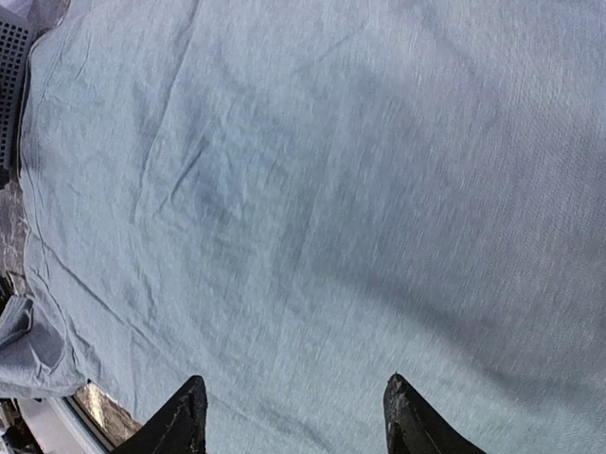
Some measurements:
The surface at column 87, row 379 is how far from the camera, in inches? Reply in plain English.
Depth: 11.3 inches.

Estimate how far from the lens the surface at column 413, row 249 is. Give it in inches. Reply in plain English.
The depth is 4.8 inches.

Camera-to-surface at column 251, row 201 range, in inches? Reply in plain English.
That's 6.2 inches.

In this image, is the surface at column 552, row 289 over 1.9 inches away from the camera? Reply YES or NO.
YES

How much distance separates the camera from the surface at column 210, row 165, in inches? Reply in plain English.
Maybe 6.7 inches.

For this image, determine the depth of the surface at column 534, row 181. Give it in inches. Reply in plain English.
The camera is 3.9 inches from the surface at column 534, row 181.

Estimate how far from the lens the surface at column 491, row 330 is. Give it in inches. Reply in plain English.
Approximately 4.3 inches.

